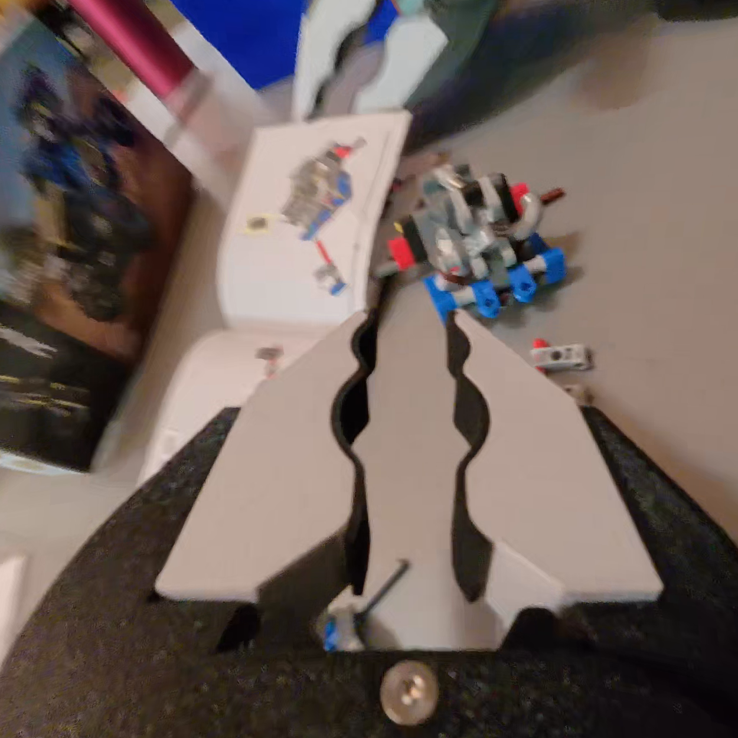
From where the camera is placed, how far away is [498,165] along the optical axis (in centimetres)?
25.6

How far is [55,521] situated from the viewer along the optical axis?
29.5 cm

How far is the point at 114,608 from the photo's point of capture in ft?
0.214

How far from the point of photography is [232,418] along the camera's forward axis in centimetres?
9.6

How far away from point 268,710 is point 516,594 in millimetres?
36

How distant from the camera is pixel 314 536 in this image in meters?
0.071

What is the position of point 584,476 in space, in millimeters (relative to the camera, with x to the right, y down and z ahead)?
(37, 18, 78)

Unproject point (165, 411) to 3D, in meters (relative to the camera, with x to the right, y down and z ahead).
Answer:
(-0.107, 0.023, 0.270)

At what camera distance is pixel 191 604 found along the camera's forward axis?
0.065 metres

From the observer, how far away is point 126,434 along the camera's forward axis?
302 mm

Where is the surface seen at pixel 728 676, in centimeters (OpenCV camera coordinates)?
(4.2, 3.6, 5.1)

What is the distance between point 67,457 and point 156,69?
1.527ft

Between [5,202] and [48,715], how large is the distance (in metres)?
0.301

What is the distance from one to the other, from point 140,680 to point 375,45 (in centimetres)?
45.3

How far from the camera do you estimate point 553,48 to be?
280mm

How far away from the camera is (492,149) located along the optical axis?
0.264 m
